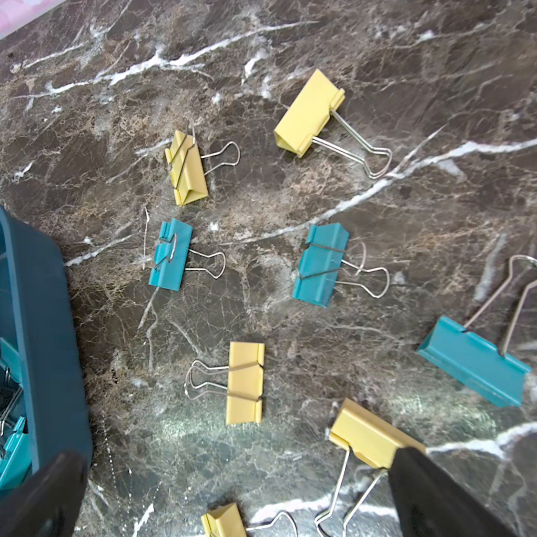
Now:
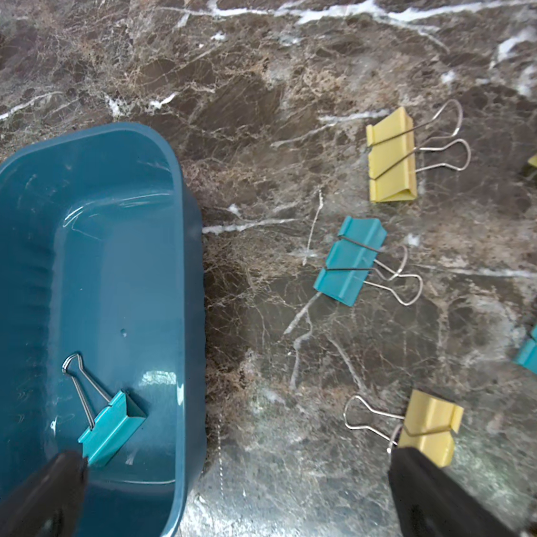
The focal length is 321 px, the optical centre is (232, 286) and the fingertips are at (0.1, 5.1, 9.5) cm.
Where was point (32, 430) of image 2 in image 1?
out of view
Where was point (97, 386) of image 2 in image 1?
[4, 418]
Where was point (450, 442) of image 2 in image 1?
[262, 374]
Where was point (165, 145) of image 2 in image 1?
out of view
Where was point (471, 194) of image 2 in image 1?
[245, 180]
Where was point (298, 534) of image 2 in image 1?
[174, 490]
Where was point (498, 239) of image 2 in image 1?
[269, 208]
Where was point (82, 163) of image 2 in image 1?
out of view
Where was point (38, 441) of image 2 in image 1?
out of view
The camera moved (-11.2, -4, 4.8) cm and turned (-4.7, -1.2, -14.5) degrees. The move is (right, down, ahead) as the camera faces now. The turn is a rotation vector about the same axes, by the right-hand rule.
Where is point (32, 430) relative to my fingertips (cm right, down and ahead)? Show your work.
Same point in image 1: out of view, so can't triangulate
Depth ~ 24.9 cm
Right of the camera ~ -15.5 cm
Down from the camera ~ 10.5 cm
Offset = (right, down, depth) - fingertips = (-15.5, 10.5, 24.9) - (0.1, 5.1, 9.5) = (-15.6, 5.4, 15.4) cm
Is that point where the fingertips would close? no
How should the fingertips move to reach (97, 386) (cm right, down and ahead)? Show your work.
Same point in image 1: (4, 418)
Lens distortion: small
Without the rotation = (4, 418) rotated by (4.7, 1.2, 14.5) degrees = (-3, 329)
Parallax in x = -3 - 97 = -100 px
Pixels from centre = -3 - 232 = -235 px
Depth = (focal length * move right - pixels from centre * move ahead) / parallax = (321 * (-11.2) - (-235) * 4.8) / (-100) = (-3595.2 - (-1128)) / (-100) = -2467.2 / (-100) = 24.7 cm
Right of the camera ~ -10.4 cm
Down from the camera ~ 7.2 cm
Offset = (right, down, depth) - fingertips = (-10.4, 7.2, 24.7) - (0.1, 5.1, 9.5) = (-10.5, 2.1, 15.2) cm
Is that point where the fingertips would close? no
